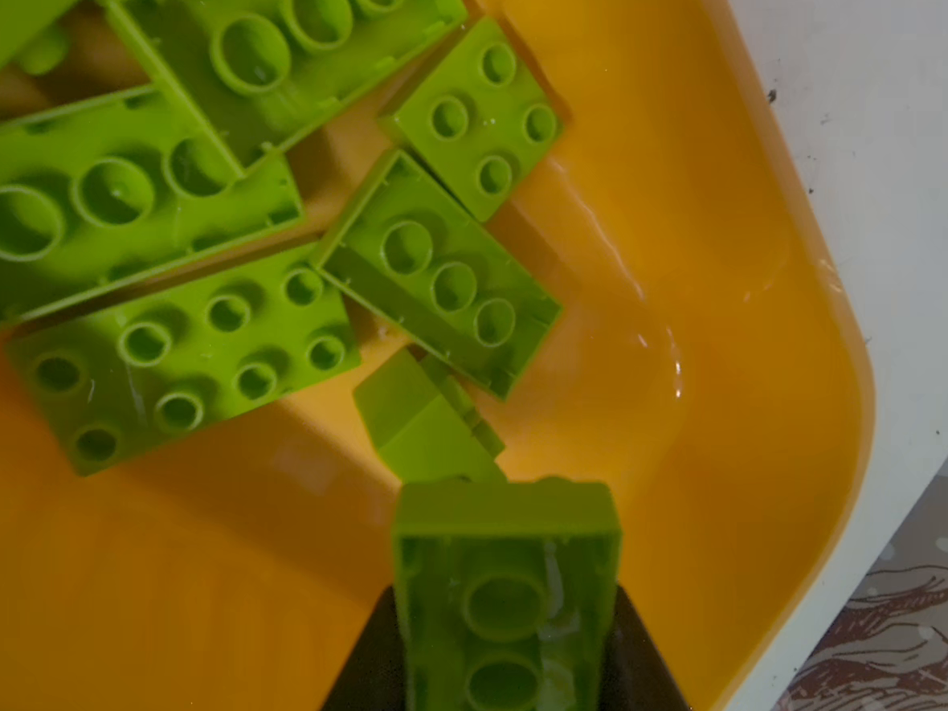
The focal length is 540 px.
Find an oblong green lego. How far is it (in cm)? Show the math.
Location: (506, 645)
Endpoints: (402, 634), (607, 634)
Span in pixels = 607 - 402 = 205 px
Physical span ~ 2.9 cm
Distance from the camera = focal length * physical span / span in pixels = 540 * 2.9 / 205 = 7.6 cm
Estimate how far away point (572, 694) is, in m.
0.079
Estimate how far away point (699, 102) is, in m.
0.108
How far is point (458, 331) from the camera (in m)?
0.142
